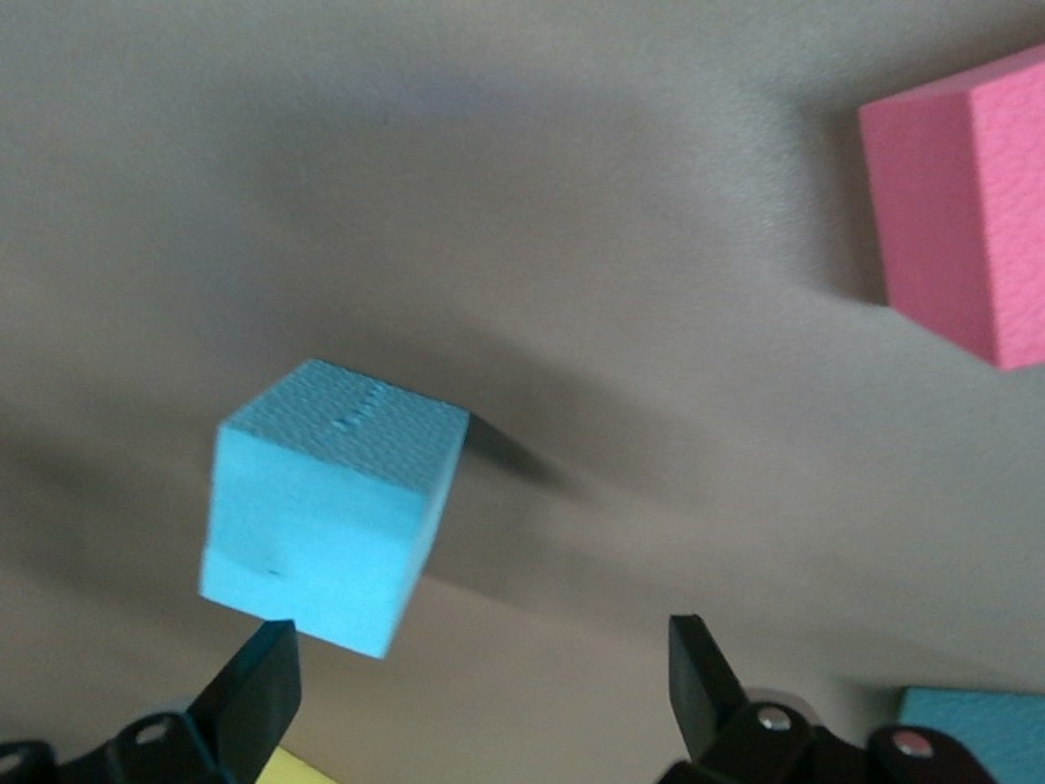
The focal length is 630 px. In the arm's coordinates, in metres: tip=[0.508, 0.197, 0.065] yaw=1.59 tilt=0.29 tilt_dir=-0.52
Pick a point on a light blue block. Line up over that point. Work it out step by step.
Light blue block: pixel (335, 464)
Where the gripper would land: (523, 490)
Gap right in the image ≈ -0.042 m
Gap up in the image ≈ 0.037 m
Image right, in the arm's axes = (cos(yaw), sin(yaw)) = (cos(1.59), sin(1.59)) = (-0.019, 1.000)
Image up, in the arm's axes = (-sin(yaw), cos(yaw)) = (-1.000, -0.019)
Move = gap right × image right + gap up × image up = -0.042 × (-0.019, 1.000) + 0.037 × (-1.000, -0.019) = (-0.036, -0.043) m
Target = tip + move = (0.508, 0.197) + (-0.036, -0.043) = (0.472, 0.154) m
Distance to move = √((-0.036)² + (-0.043)²) = 0.056 m
Lined up already (within 0.02 m)? 0.056 ≥ 0.02, so no
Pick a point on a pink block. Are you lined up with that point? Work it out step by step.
Pink block: pixel (952, 146)
Where the gripper would land: (523, 490)
Gap right in the image ≈ 0.098 m
Gap up in the image ≈ 0.114 m
Image right, in the arm's axes = (cos(yaw), sin(yaw)) = (cos(1.59), sin(1.59)) = (-0.019, 1.000)
Image up, in the arm's axes = (-sin(yaw), cos(yaw)) = (-1.000, -0.019)
Move = gap right × image right + gap up × image up = 0.098 × (-0.019, 1.000) + 0.114 × (-1.000, -0.019) = (-0.116, 0.096) m
Target = tip + move = (0.508, 0.197) + (-0.116, 0.096) = (0.392, 0.293) m
Distance to move = √((-0.116)² + 0.096²) = 0.151 m
Lined up (within 0.02 m)? 0.151 ≥ 0.02, so no
